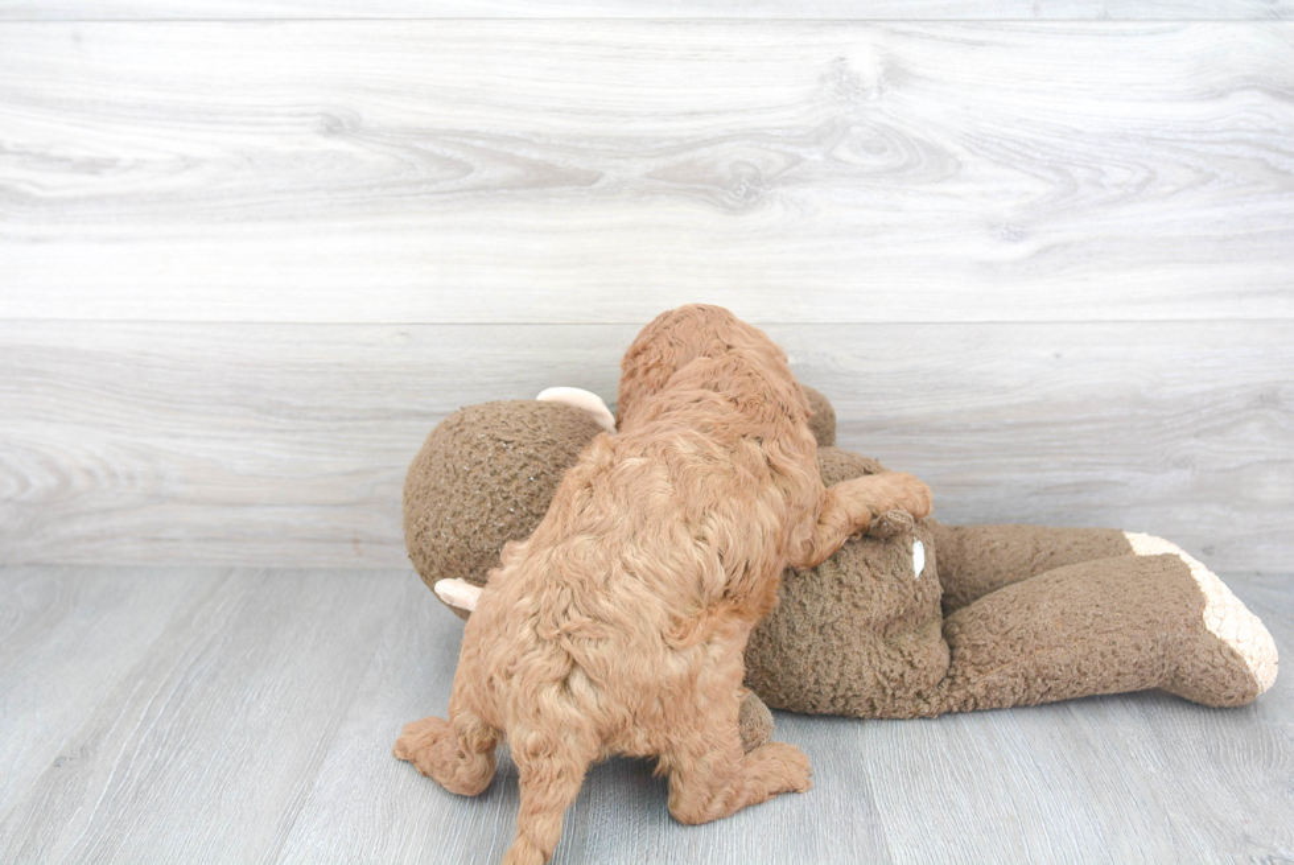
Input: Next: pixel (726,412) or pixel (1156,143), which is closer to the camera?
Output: Pixel (726,412).
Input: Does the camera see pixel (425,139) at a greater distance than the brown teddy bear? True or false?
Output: True.
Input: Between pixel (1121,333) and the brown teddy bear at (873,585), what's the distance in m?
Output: 0.318m.
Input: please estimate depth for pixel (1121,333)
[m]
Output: 0.978m.
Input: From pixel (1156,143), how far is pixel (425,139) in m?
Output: 0.539m.
